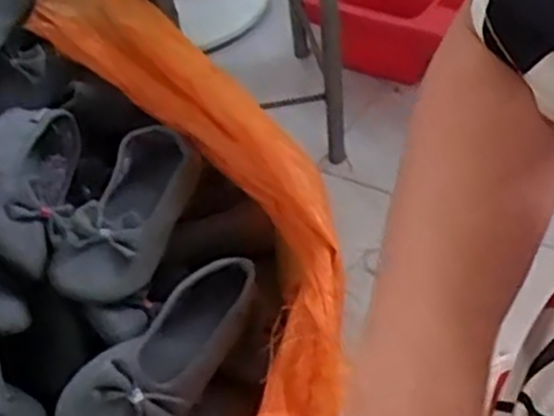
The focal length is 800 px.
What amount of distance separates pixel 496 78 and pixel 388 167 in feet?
3.579

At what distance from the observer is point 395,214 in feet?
1.155

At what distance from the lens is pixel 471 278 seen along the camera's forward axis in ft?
1.113

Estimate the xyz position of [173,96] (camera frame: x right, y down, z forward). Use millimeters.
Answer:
(-115, -124, 893)

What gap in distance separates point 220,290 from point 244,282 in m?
0.025

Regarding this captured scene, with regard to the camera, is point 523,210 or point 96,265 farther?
point 96,265

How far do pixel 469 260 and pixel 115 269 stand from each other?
490mm

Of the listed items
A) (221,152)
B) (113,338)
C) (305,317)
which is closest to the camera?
(305,317)

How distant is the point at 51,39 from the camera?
97.0cm

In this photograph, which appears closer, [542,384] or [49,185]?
[542,384]

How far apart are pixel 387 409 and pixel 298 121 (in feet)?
3.004

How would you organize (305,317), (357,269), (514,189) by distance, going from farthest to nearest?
(357,269) → (305,317) → (514,189)

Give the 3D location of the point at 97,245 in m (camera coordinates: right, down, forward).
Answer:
(-0.172, 0.036, 0.772)

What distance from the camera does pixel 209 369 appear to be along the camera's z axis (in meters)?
0.761

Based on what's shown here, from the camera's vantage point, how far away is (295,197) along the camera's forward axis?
2.594 ft

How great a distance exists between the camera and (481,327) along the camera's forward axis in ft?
1.100

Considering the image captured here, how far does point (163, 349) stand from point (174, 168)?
0.210 meters

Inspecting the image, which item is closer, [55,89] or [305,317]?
[305,317]

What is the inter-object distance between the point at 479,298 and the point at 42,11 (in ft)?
2.698

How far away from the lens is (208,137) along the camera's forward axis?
86.8cm

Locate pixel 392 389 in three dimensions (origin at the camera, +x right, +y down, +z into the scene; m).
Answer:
(0.046, 0.073, 0.318)

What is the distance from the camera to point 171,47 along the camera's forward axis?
876mm

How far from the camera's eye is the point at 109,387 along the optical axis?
2.213 ft
